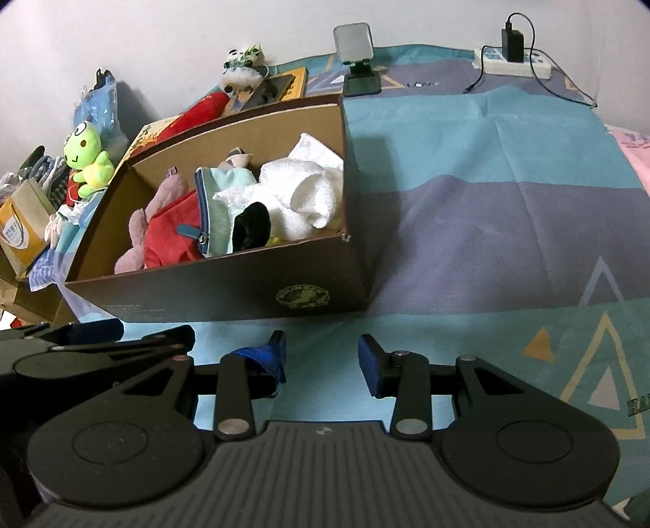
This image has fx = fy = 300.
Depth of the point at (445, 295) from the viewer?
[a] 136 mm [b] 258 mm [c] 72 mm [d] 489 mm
b

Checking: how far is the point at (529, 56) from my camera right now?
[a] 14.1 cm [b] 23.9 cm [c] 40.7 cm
c

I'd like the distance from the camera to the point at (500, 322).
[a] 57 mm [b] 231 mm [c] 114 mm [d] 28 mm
b

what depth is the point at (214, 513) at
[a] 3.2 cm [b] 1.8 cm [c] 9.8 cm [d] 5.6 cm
a

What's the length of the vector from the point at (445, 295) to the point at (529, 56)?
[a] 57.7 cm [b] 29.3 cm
a

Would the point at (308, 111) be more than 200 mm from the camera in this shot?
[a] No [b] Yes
b

